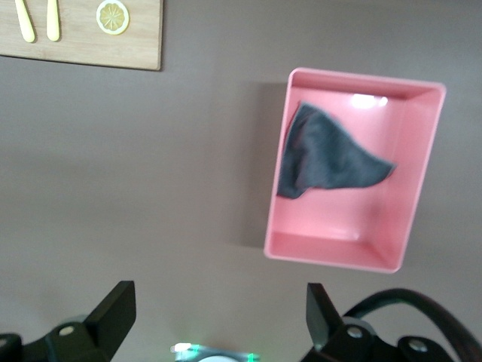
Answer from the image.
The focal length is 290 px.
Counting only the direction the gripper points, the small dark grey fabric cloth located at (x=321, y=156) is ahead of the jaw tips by 40.7 cm.
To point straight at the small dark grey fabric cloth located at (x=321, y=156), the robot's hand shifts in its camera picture up.
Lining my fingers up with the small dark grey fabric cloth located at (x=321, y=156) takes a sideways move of 16.7 cm to the right.
